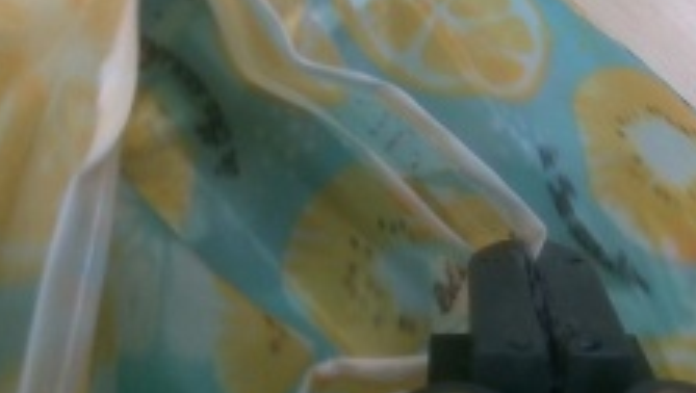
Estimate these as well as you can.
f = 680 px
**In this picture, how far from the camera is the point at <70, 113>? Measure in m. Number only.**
0.158

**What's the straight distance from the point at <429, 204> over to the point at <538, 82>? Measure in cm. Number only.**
4.5

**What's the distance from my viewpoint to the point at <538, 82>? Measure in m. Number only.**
0.160

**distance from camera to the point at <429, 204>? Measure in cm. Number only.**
14.1

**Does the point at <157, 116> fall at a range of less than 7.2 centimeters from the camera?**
no

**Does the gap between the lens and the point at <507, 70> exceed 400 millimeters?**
no

